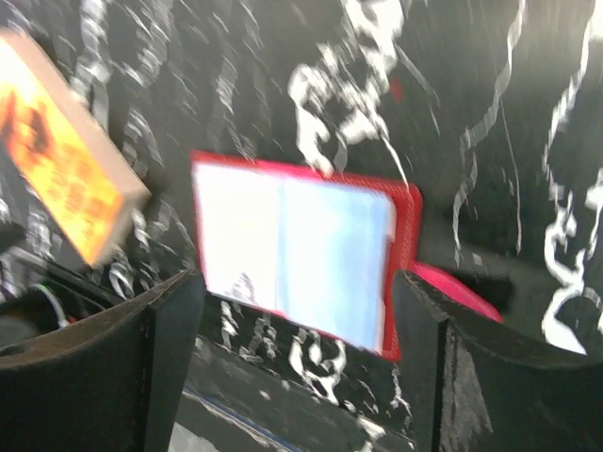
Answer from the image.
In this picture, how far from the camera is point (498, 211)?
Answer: Around 7.4 inches.
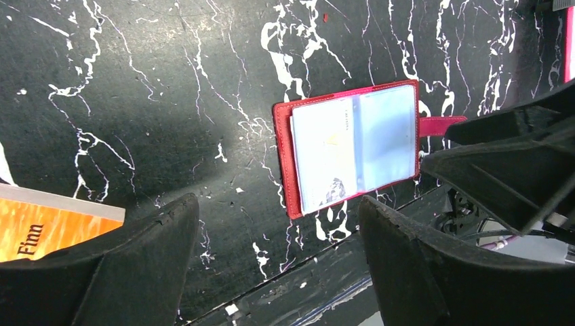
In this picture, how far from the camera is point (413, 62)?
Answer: Around 11.5 inches.
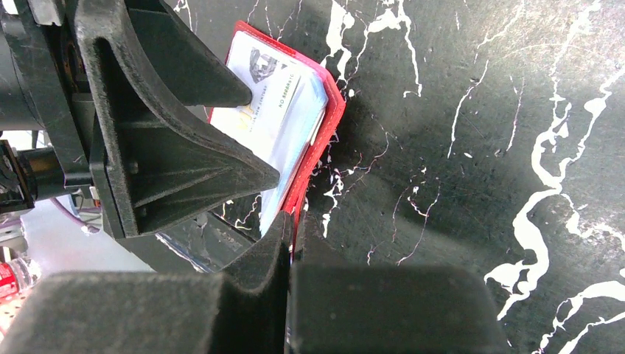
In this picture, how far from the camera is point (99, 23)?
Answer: Around 3.3 inches.
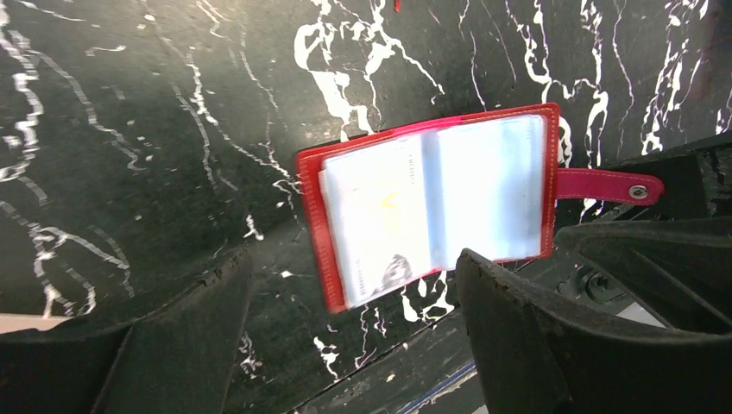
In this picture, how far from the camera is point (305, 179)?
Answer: Around 7.9 inches.
